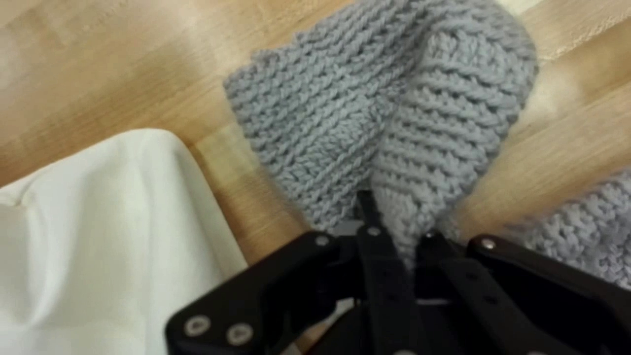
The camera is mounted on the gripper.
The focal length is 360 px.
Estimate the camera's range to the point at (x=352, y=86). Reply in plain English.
That's 165 millimetres.
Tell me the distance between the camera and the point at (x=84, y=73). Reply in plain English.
It's roughly 188 millimetres from the lens.
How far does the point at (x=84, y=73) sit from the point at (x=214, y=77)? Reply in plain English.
~69 millimetres
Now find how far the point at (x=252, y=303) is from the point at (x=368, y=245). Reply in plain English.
Estimated: 43 millimetres.
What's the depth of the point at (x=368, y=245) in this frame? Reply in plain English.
117 millimetres or so.
